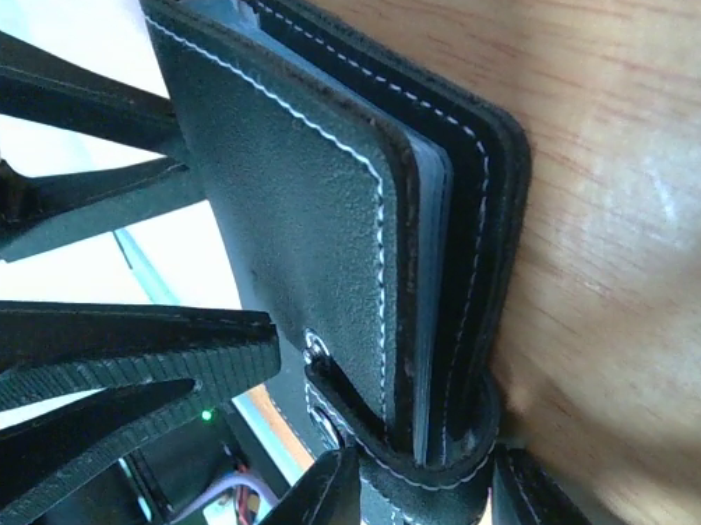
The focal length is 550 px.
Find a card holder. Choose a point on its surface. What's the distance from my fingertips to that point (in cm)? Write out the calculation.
Where the fingertips would meet: at (425, 477), depth ≈ 9.5 cm
Card holder: at (309, 124), depth ≈ 6.3 cm
Forward = object depth - fingertip depth = 6.3 - 9.5 = -3.2 cm
Right of the fingertips ≈ -1.3 cm
Down from the fingertips ≈ -5.2 cm
Total distance = √(forward² + right² + down²) = √((-3.2)² + (-1.3)² + (-5.2)²) = 6.2 cm
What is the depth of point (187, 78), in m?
0.086
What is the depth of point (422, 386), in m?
0.077
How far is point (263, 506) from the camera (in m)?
0.397
